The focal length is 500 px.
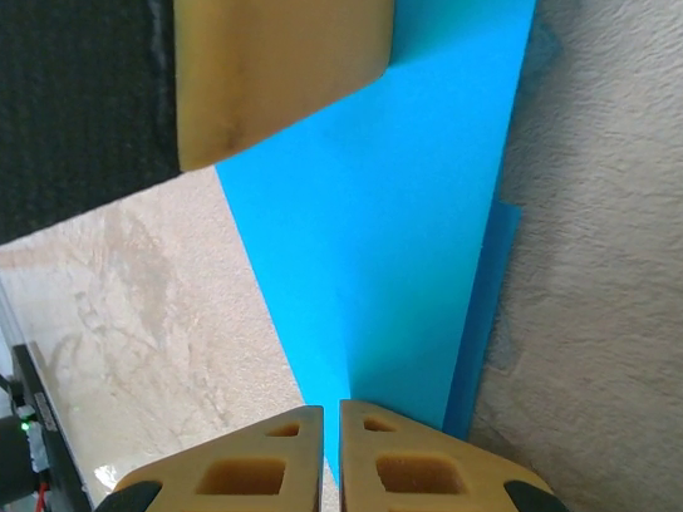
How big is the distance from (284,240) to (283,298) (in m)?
0.01

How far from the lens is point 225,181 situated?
12.3 cm

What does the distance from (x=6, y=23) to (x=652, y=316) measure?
7.3cm

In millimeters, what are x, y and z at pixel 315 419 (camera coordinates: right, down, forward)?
(-4, 28, 84)

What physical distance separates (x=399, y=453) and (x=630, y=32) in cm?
6.3

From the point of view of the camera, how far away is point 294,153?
0.333 feet

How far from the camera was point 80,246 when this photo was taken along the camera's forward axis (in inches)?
9.99

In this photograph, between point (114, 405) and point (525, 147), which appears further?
point (114, 405)

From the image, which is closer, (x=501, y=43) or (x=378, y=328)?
(x=501, y=43)

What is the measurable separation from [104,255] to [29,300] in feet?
0.75

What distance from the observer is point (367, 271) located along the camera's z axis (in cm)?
9.2

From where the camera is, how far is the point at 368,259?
0.09 metres

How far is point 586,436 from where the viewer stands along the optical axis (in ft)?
0.23

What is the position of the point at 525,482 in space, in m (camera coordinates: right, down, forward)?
(0.024, 0.029, 0.065)

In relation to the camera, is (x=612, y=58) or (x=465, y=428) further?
(x=465, y=428)

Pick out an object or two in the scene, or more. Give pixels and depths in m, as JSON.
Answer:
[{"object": "paper", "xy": [397, 225], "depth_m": 0.085}]

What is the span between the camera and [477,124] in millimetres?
72

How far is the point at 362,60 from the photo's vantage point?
0.221ft
